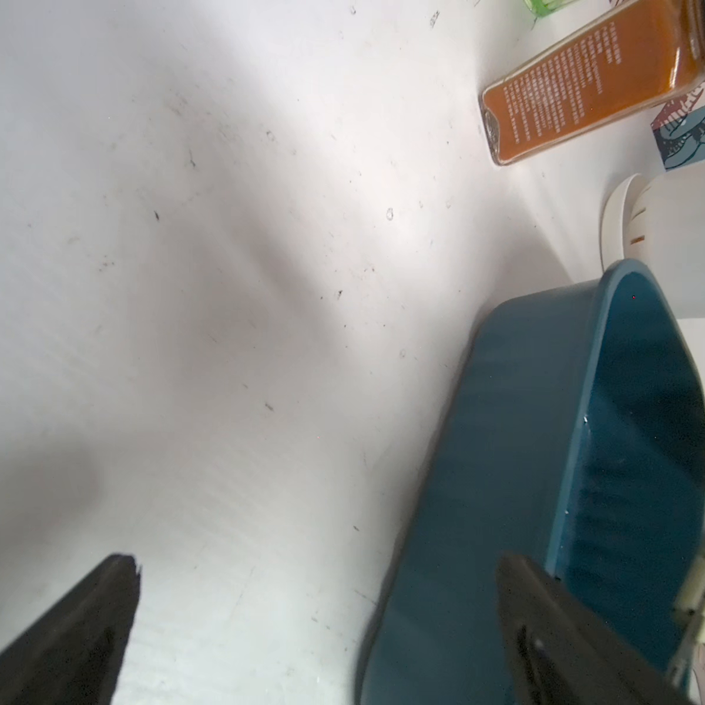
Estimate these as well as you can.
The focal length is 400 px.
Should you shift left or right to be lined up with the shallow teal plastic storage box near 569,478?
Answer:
Right.
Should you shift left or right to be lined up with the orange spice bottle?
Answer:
Right.
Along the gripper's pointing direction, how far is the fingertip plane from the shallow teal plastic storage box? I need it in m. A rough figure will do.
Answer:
Roughly 0.04 meters.
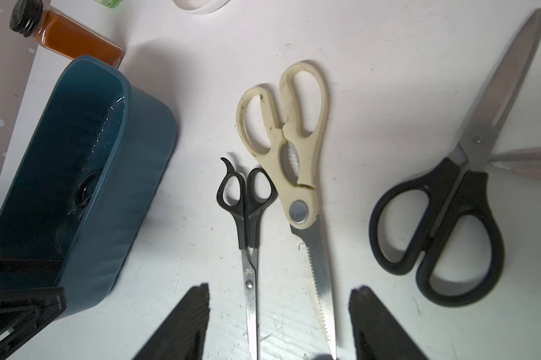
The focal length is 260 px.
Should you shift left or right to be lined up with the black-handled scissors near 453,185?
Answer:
Right.
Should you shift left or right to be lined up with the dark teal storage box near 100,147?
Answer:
Left.
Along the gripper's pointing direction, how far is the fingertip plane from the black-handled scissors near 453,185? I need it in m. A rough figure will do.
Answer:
Roughly 0.07 meters.
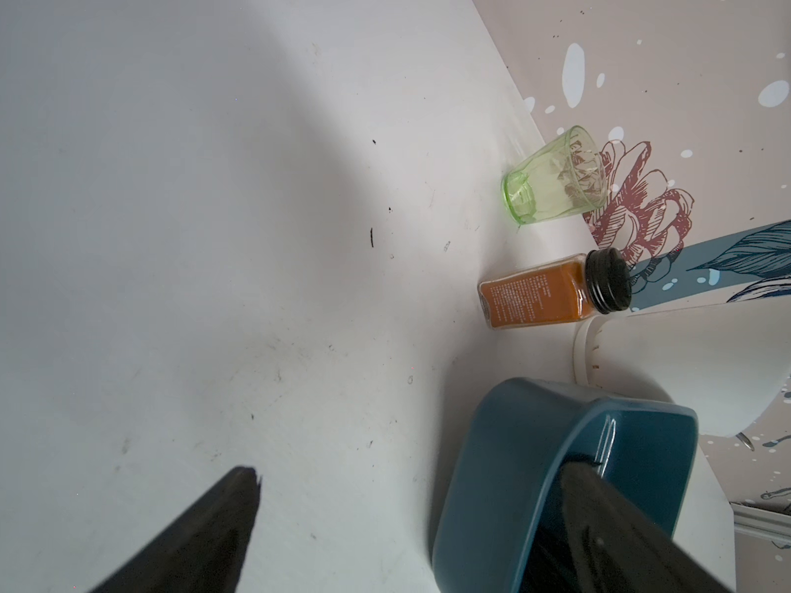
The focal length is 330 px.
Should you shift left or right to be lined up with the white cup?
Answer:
Right.
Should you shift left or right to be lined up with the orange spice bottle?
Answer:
Right.
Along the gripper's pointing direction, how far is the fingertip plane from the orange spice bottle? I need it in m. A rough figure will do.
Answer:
Roughly 0.15 meters.
